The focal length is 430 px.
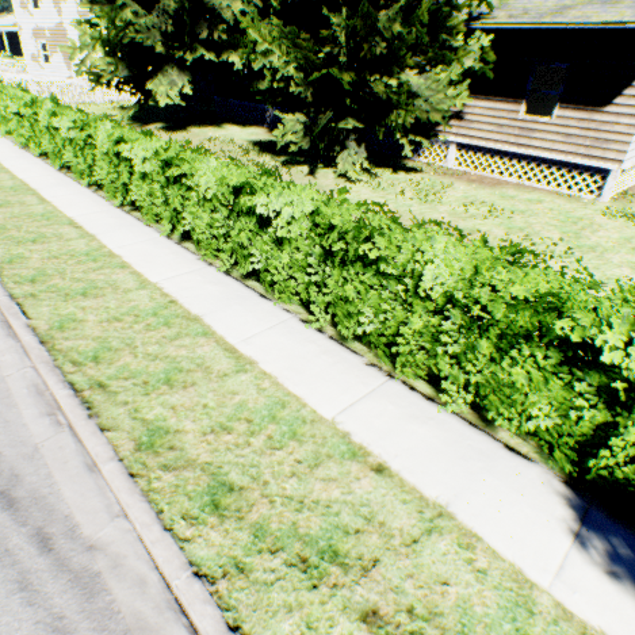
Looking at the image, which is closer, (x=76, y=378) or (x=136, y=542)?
(x=136, y=542)

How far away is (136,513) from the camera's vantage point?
3693 millimetres

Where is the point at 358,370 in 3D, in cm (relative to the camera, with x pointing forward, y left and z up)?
(560, -49, -65)

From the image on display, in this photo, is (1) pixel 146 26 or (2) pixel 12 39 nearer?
(1) pixel 146 26

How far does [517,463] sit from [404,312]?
1.90 meters

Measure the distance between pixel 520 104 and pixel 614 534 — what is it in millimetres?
13506

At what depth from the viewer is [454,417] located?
5.06 m

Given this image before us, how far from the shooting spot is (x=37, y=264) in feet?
23.8

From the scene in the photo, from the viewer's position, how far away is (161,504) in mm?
3791

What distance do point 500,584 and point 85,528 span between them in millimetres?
3358

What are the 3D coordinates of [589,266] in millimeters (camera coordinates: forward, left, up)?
(9229, -5448, 1075)

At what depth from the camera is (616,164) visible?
12804 millimetres

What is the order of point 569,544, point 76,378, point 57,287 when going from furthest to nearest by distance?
point 57,287
point 76,378
point 569,544

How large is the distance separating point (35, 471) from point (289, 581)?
2603mm

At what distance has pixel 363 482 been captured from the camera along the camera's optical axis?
13.8 ft

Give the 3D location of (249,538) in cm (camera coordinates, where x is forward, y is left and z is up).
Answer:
(364, 57, -179)

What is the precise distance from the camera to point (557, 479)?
14.7 ft

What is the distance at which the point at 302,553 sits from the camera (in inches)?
142

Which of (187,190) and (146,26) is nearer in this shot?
(187,190)

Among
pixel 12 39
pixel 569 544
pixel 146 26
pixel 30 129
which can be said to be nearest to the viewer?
pixel 569 544

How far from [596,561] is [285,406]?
2.97 metres

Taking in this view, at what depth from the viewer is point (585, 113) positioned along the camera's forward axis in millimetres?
12809

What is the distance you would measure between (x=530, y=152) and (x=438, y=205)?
4440mm
